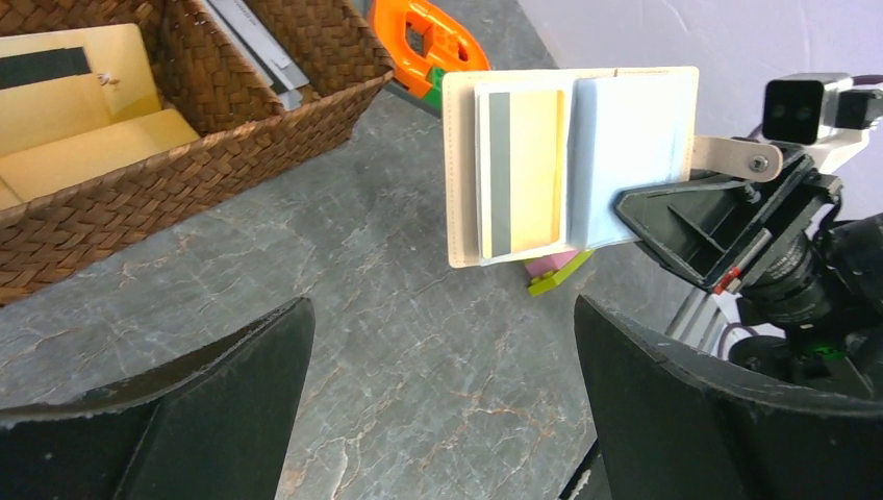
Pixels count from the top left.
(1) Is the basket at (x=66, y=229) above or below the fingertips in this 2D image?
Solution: above
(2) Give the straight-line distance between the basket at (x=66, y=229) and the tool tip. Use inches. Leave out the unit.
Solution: 6.1
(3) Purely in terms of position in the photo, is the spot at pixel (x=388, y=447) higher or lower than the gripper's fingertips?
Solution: lower
